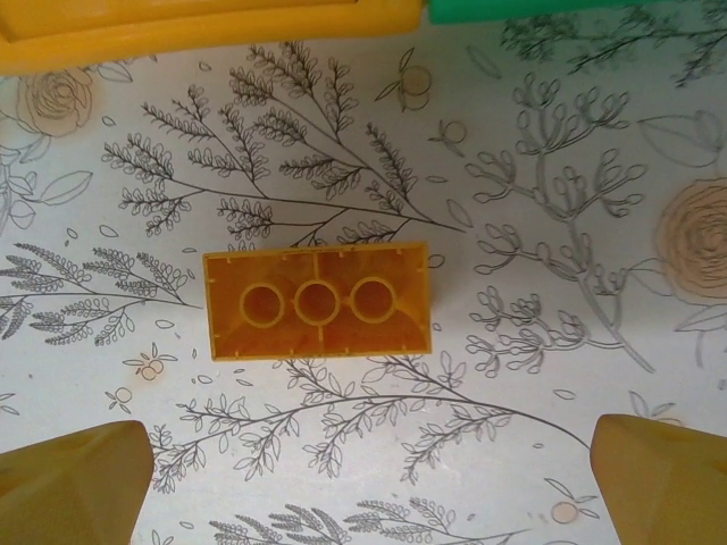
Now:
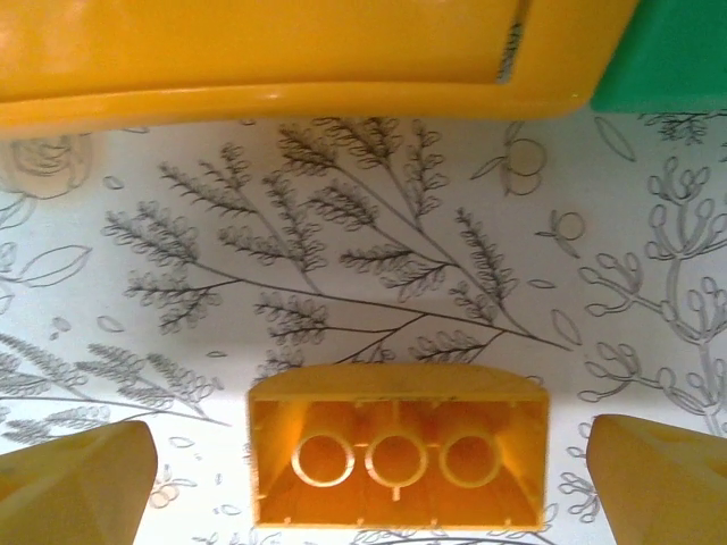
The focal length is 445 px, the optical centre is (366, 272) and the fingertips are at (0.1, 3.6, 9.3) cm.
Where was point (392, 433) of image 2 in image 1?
[312, 281]
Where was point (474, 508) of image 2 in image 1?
[378, 338]
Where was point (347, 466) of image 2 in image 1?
[280, 309]
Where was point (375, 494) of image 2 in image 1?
[304, 334]
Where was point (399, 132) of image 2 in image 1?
[318, 68]
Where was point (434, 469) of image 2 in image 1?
[346, 309]
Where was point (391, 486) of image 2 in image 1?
[315, 325]
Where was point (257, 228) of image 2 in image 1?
[216, 149]
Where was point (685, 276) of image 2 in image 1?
[550, 167]
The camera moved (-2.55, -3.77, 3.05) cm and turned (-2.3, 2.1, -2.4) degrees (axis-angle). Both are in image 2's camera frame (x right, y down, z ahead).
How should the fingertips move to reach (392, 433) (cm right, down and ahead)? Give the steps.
Match in image 1: (312, 281)
Lens distortion: small
Corrected for the turn = (312, 281) rotated by (2.3, -2.1, 2.4) degrees = (295, 261)
Parallax in y = 261 - 433 = -172 px
Pixels from centre = 261 - 272 = -11 px
Depth = (focal length × move down - pixels from centre × move ahead) / parallax = (445 × (-3.77) - (-11) × 3.05) / (-172) = (-1677.65 - (-33.55)) / (-172) = -1644.1 / (-172) = 9.6 cm
Right of the camera = (x - centre x) × depth / focal length = (392 - 366) × 9.6 / 445 = 0.6 cm
Down from the camera = (y - centre y) × depth / focal length = (433 - 272) × 9.6 / 445 = 3.5 cm
Offset = (right, down, depth) - fingertips = (0.6, 3.5, 9.6) - (0.1, 3.6, 9.3) = (0.5, -0.1, 0.3) cm
Between the fingers? yes
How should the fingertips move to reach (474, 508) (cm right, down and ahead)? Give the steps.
Match in image 1: (378, 338)
Lens distortion: small
Corrected for the turn = (378, 338) rotated by (2.3, -2.1, 2.4) degrees = (359, 320)
Parallax in y = 320 - 508 = -188 px
Pixels from centre = 320 - 272 = 48 px
Depth = (focal length × move down - pixels from centre × move ahead) / parallax = (445 × (-3.77) - 48 × 3.05) / (-188) = (-1677.65 - 146.4) / (-188) = -1824.05 / (-188) = 9.7 cm
Right of the camera = (x - centre x) × depth / focal length = (474 - 366) × 9.7 / 445 = 2.4 cm
Down from the camera = (y - centre y) × depth / focal length = (508 - 272) × 9.7 / 445 = 5.1 cm
Offset = (right, down, depth) - fingertips = (2.4, 5.1, 9.7) - (0.1, 3.6, 9.3) = (2.3, 1.5, 0.4) cm
Between the fingers? maybe
